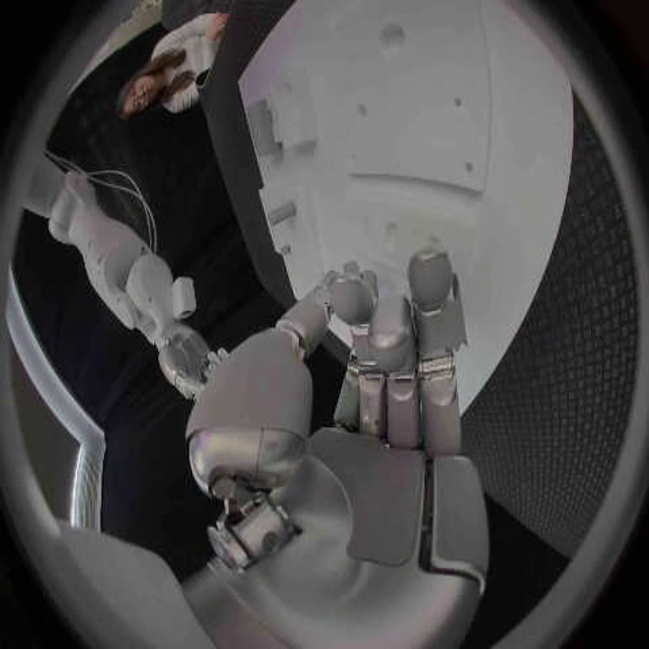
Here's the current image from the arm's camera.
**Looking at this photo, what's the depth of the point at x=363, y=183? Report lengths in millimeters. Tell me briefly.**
The estimated depth of the point at x=363, y=183 from the camera is 142 mm.

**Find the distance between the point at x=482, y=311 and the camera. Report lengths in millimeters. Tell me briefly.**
From the viewpoint of this photo, the point at x=482, y=311 is 107 mm away.

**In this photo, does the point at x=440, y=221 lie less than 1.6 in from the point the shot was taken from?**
No

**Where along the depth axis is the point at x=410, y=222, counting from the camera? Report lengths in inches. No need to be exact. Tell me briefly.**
The camera is separated from the point at x=410, y=222 by 5 in.

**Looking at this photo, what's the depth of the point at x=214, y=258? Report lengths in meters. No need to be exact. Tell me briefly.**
The point at x=214, y=258 appears at a camera distance of 1.10 m.

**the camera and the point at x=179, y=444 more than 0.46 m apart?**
Yes

